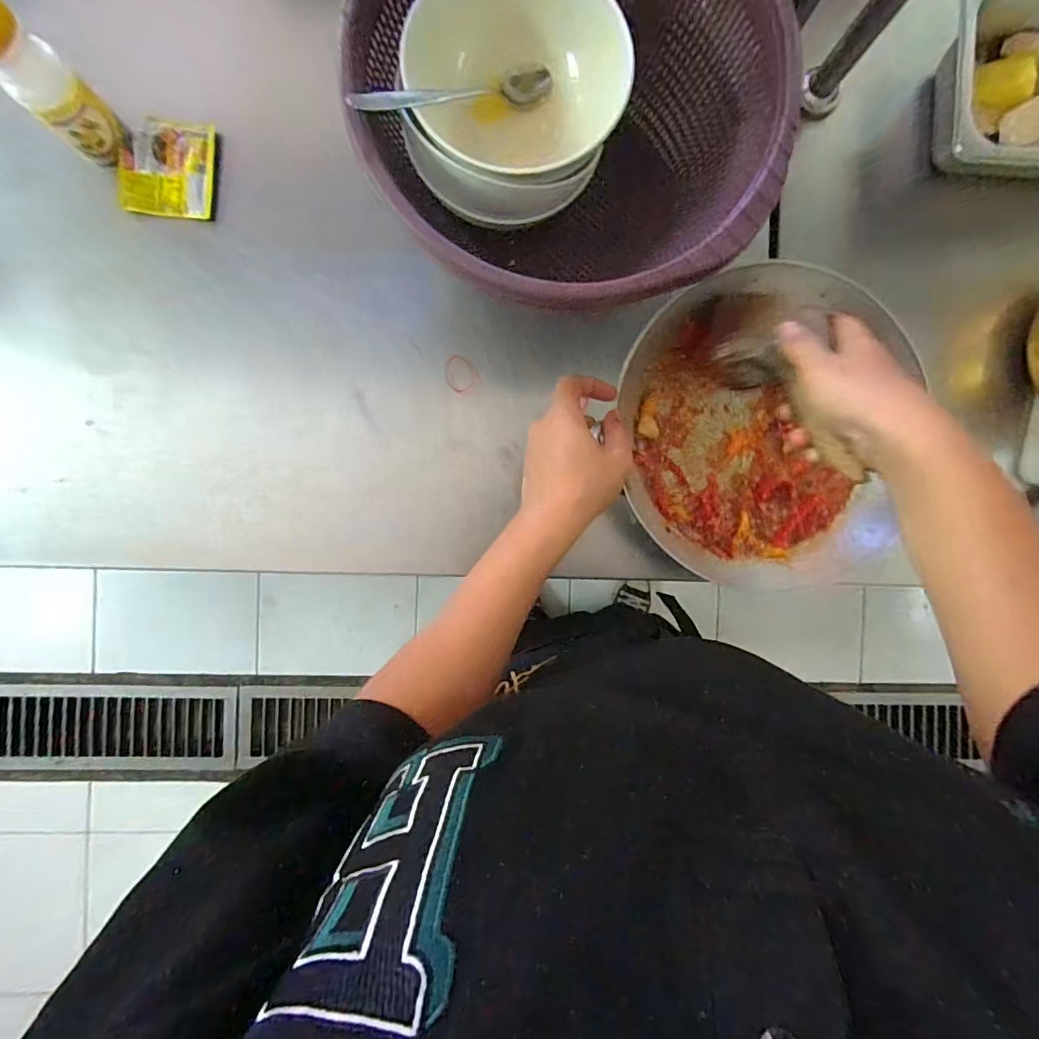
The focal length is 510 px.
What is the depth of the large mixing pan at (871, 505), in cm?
45.2
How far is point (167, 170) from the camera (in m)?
0.457
